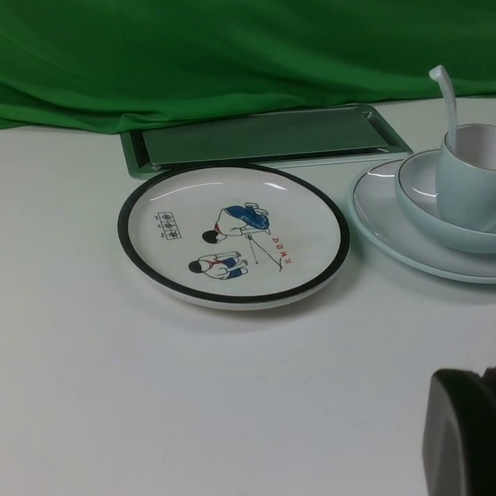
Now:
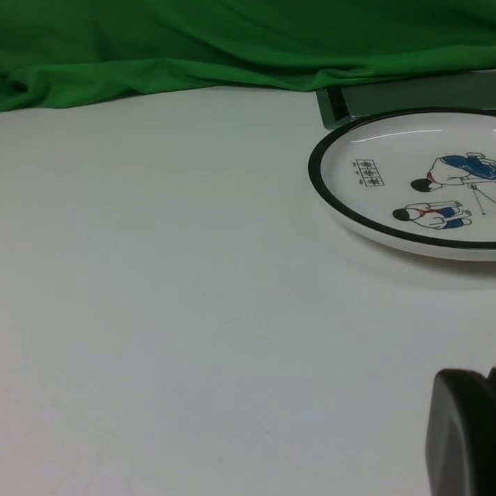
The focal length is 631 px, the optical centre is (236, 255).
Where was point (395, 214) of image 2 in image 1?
[190, 266]
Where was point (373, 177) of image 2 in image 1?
[172, 230]
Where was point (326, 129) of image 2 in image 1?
[131, 178]
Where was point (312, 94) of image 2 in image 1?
[117, 137]
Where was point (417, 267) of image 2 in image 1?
[208, 315]
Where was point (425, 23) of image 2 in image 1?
[210, 73]
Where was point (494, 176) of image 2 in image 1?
[265, 225]
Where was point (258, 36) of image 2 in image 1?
[62, 82]
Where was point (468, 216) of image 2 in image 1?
[245, 265]
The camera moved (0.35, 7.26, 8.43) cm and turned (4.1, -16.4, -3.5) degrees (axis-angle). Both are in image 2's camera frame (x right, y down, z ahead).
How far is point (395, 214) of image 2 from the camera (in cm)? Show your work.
Same point in image 1: (190, 266)
Lens distortion: small
Corrected for the turn = (190, 266) rotated by (-4.1, 16.4, 3.5) degrees = (371, 315)
Parallax in y = 315 - 214 = 101 px
Pixels from centre = 315 - 255 = 60 px
Depth = (focal length × move down - pixels from centre × move ahead) / parallax = (631 × 7.26 - 60 × 8.43) / 101 = (4581.06 - 505.8) / 101 = 4075.26 / 101 = 40.3 cm
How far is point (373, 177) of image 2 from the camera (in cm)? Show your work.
Same point in image 1: (172, 230)
Lens distortion: small
Corrected for the turn = (172, 230) rotated by (-4.1, 16.4, 3.5) degrees = (354, 277)
Parallax in y = 277 - 177 = 100 px
Pixels from centre = 277 - 255 = 22 px
Depth = (focal length × move down - pixels from centre × move ahead) / parallax = (631 × 7.26 - 22 × 8.43) / 100 = (4581.06 - 185.46) / 100 = 4395.6 / 100 = 44.0 cm
